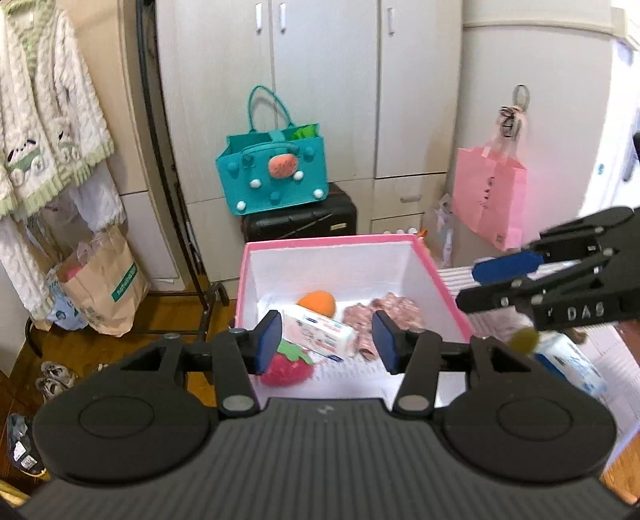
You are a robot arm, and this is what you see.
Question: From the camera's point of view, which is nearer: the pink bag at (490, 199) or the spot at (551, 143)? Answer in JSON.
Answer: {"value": "spot at (551, 143)"}

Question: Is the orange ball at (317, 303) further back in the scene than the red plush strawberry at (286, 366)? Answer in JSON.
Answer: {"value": true}

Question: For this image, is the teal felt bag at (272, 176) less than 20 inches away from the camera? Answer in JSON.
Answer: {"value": false}

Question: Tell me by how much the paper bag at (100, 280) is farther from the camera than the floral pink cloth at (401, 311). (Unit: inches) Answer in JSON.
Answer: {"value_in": 18.4}

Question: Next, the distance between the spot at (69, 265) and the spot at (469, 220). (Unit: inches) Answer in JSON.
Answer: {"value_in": 57.3}

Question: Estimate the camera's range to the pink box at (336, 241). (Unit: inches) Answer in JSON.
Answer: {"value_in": 13.7}

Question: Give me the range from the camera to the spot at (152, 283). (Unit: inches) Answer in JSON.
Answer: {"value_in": 49.8}

